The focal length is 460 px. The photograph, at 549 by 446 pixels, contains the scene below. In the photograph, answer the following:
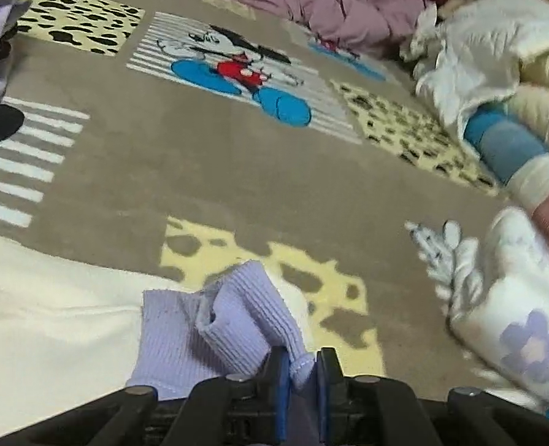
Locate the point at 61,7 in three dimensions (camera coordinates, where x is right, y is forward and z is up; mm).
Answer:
(-313, 563, 316)

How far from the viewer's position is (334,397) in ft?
0.336

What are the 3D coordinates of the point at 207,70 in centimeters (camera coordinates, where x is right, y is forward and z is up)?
(-8.4, 54.5, 18.9)

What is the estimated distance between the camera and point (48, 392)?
14.9 centimetres

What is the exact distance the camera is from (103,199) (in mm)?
273

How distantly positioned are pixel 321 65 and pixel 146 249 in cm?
66.9

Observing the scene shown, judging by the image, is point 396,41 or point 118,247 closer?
point 118,247

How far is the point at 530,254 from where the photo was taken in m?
0.330

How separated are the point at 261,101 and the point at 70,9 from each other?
326mm

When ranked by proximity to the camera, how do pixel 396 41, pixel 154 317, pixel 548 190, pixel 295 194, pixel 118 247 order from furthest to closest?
pixel 396 41
pixel 548 190
pixel 295 194
pixel 118 247
pixel 154 317

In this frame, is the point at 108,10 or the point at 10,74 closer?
the point at 10,74

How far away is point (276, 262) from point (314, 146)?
0.722 feet

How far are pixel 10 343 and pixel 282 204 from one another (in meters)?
0.239

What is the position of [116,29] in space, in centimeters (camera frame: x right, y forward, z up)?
(-21.4, 55.2, 26.2)

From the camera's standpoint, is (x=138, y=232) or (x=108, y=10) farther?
(x=108, y=10)

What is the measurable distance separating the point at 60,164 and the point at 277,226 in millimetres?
160

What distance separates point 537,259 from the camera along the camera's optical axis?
333 mm

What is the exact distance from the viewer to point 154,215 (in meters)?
0.283

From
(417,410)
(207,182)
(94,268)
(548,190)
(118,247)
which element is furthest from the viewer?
(548,190)

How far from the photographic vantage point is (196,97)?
0.463 m

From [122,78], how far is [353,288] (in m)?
0.308

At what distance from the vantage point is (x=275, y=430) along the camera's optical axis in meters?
0.096

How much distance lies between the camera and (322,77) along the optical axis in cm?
75.4
